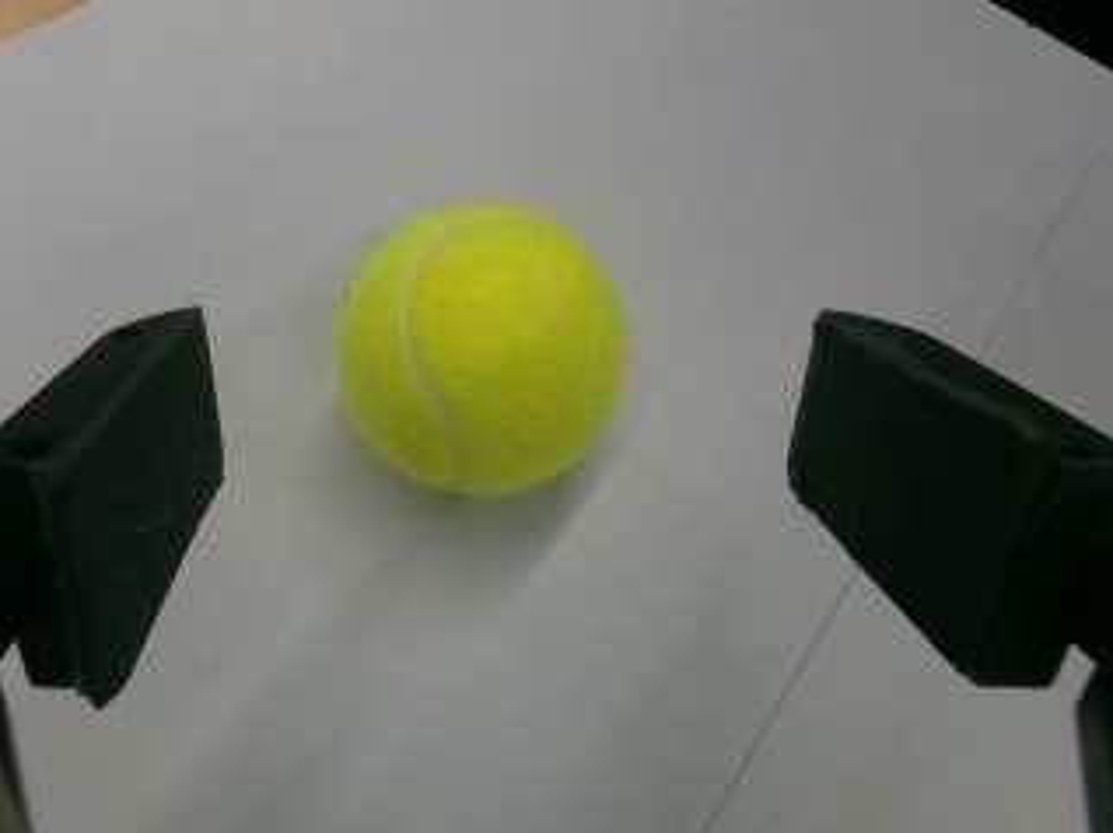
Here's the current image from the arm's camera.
**Question:** How about the yellow-green tennis ball, does it exceed 0.03 m across? Answer yes or no.
**Answer:** Yes

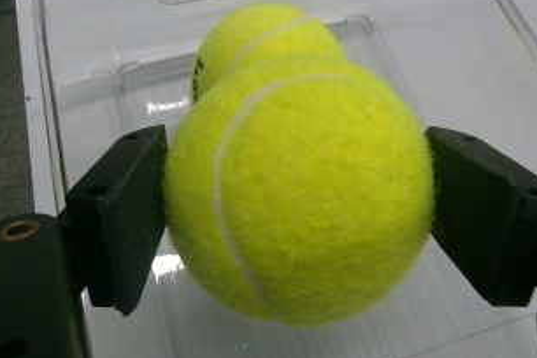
**Question:** How about the tennis ball located at (299, 174), does it exceed 0.03 m across? Answer yes or no.
**Answer:** Yes

